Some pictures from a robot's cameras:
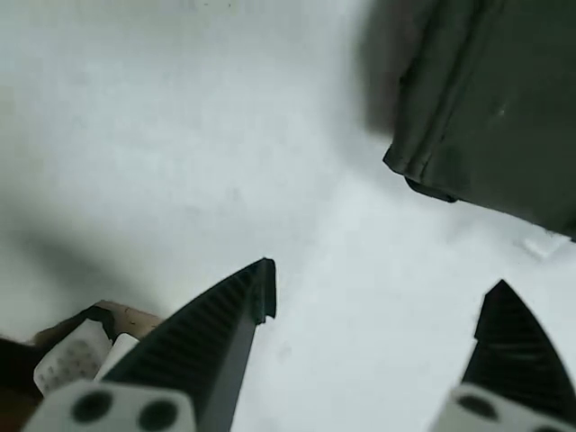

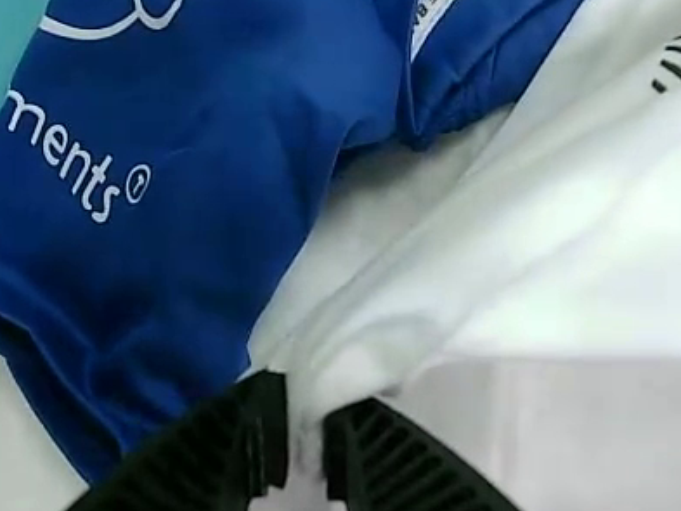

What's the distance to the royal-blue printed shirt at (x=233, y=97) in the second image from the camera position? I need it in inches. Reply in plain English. From the lens, the royal-blue printed shirt at (x=233, y=97) in the second image is about 8.2 in away.
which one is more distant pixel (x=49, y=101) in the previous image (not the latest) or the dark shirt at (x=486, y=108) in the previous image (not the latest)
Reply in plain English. Of pixel (x=49, y=101) in the previous image (not the latest) and the dark shirt at (x=486, y=108) in the previous image (not the latest), the more distant from the viewpoint is pixel (x=49, y=101) in the previous image (not the latest).
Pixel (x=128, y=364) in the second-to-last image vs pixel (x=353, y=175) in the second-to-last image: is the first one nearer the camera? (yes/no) yes
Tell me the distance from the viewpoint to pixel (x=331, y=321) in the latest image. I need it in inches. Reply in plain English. The image puts pixel (x=331, y=321) in the latest image at a depth of 5.8 in.
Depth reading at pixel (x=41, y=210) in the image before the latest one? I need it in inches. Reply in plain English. From the look of it, pixel (x=41, y=210) in the image before the latest one is 8.7 in from the camera.
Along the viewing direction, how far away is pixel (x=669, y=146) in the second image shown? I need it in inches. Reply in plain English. The camera is separated from pixel (x=669, y=146) in the second image shown by 6.4 in.
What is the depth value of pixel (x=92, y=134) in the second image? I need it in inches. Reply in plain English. The estimated depth of pixel (x=92, y=134) in the second image from the camera is 9.7 in.
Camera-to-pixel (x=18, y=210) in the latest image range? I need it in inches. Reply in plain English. Seen from the camera, pixel (x=18, y=210) in the latest image lies at a depth of 10.6 in.
